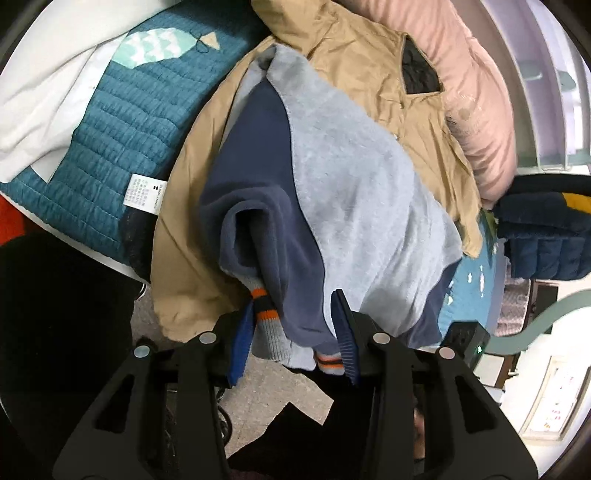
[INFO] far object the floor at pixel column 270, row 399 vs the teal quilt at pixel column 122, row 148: The floor
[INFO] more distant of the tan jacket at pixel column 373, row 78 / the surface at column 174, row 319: The tan jacket at pixel column 373, row 78
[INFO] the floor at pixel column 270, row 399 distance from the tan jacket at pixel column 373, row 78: 97 cm
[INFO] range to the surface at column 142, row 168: 14 cm
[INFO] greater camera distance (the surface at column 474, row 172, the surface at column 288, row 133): The surface at column 474, row 172
